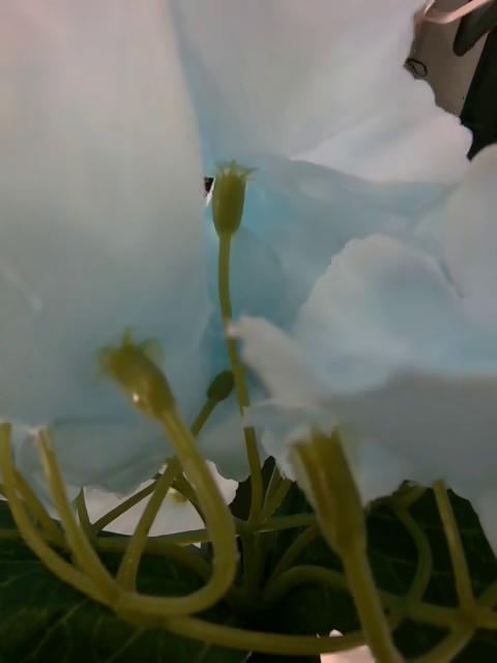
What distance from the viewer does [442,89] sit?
241.3 centimetres
